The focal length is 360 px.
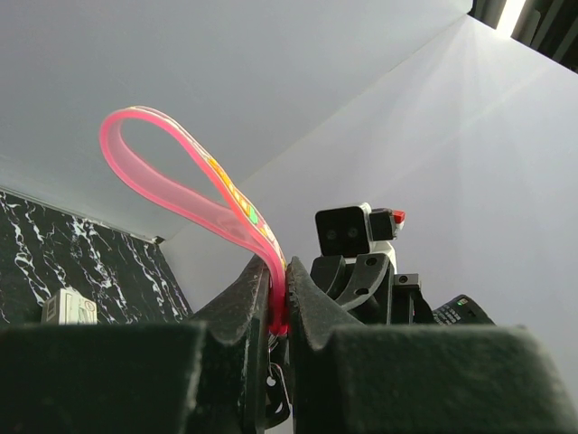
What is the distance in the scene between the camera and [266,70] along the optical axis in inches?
26.51

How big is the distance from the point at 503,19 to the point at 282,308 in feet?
9.722

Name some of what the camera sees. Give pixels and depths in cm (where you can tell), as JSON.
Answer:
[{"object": "small white box", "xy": [68, 307], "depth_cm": 42.8}, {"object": "pink-red strap fob", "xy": [181, 185]}]

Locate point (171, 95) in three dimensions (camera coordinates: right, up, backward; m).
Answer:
(-0.190, 0.212, -0.603)

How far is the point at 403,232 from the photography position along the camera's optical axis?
2.469 feet

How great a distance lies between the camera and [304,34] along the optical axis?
2.141 feet

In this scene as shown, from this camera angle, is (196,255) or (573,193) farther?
(196,255)

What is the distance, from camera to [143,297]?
2.160 ft

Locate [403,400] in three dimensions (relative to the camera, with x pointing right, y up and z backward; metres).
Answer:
(0.010, -0.015, -0.030)

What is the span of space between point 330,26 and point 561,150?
1.711 ft

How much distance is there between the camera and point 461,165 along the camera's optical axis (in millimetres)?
757

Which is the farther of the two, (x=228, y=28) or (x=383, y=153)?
(x=383, y=153)

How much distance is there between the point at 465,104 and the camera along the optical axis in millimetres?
796

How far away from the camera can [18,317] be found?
402 mm

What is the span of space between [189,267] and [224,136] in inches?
13.55

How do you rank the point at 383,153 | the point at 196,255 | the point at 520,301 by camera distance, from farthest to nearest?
the point at 196,255 → the point at 383,153 → the point at 520,301

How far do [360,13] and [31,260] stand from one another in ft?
2.313

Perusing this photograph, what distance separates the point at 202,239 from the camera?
0.905m
